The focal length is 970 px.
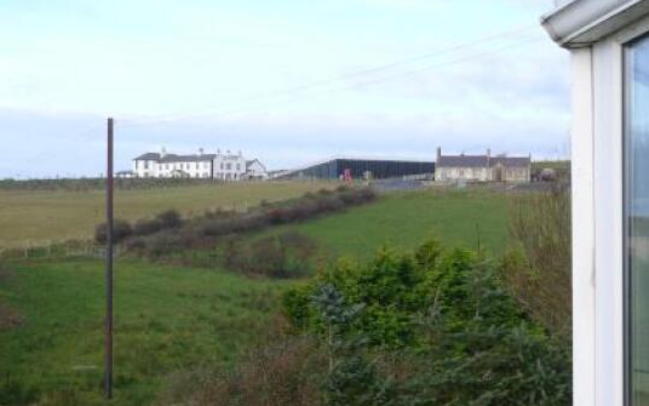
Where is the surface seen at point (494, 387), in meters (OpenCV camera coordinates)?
(1.31, 1.41, 7.49)

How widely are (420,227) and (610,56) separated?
1185 inches

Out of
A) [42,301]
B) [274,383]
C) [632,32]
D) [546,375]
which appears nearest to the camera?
[632,32]

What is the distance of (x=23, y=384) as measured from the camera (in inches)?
809

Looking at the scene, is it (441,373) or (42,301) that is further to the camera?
(42,301)

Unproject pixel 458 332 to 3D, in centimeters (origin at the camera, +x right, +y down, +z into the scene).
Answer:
(111, 107, 806)

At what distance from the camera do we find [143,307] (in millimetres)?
26169

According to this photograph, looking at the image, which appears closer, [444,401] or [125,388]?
[444,401]

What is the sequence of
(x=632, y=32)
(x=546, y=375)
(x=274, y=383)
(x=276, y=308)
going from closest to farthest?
1. (x=632, y=32)
2. (x=546, y=375)
3. (x=274, y=383)
4. (x=276, y=308)

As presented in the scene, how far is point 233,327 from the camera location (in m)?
24.6

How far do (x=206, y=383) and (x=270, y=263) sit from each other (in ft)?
65.4

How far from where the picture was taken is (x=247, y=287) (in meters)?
27.9

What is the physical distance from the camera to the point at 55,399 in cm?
2012

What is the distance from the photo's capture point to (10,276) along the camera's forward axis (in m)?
25.7

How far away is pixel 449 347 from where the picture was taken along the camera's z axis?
804 centimetres

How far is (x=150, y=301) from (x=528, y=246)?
1784 cm

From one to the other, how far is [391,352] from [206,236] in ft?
66.6

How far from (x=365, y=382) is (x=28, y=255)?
73.1ft

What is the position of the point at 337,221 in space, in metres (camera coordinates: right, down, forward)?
(0.44, 0.63, 33.76)

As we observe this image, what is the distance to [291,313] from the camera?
661 inches

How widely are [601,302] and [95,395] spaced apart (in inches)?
796

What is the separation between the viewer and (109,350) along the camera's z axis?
20.8 meters
